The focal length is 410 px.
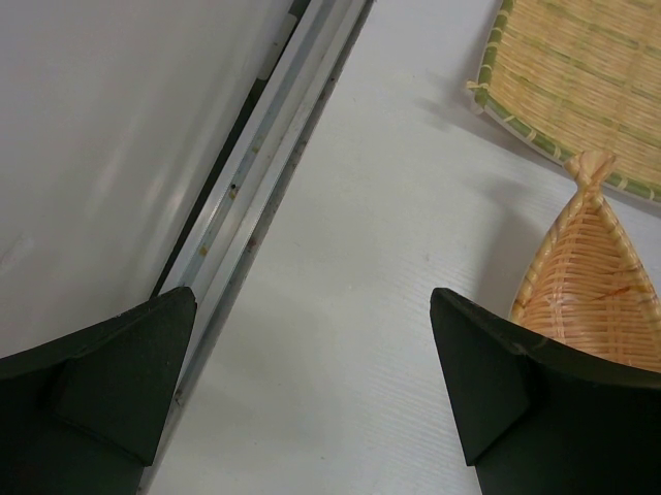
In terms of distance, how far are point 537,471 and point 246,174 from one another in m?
0.272

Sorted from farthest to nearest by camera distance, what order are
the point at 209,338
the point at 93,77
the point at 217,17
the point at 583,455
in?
the point at 217,17 > the point at 93,77 > the point at 209,338 > the point at 583,455

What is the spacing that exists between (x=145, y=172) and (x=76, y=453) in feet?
0.832

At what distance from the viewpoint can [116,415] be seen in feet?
0.301

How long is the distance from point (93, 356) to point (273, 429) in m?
0.179

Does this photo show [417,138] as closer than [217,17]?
Yes

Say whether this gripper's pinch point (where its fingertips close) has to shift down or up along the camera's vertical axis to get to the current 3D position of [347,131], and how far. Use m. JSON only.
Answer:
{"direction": "up", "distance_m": 0.099}

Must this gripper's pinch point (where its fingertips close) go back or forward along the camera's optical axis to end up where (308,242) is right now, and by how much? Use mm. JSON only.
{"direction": "forward", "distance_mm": 111}

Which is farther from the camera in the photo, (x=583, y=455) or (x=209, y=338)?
(x=209, y=338)

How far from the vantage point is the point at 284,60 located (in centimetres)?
33.2

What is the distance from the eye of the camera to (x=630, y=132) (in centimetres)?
27.4

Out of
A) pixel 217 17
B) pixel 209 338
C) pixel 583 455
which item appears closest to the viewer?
pixel 583 455

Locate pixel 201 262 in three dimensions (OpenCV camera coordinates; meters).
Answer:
(-0.096, 0.007, 0.296)

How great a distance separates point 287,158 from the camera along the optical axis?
0.288 metres

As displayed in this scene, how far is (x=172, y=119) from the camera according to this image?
303 millimetres

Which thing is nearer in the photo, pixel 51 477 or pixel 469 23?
pixel 51 477

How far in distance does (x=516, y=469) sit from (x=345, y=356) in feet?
0.552

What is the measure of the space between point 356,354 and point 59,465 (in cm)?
18.9

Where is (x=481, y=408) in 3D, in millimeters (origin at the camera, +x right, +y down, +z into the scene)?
(38, 40, 102)

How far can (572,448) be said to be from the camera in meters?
0.066

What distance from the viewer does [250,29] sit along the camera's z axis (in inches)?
13.01

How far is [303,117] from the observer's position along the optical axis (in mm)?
296

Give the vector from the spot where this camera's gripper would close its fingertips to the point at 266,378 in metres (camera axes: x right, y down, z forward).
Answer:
(-0.034, 0.060, 0.096)

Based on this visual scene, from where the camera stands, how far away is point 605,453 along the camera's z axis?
61mm

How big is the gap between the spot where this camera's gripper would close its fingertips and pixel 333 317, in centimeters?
10.6

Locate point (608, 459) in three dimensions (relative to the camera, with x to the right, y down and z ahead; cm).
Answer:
(4.2, 3.1, 6.1)
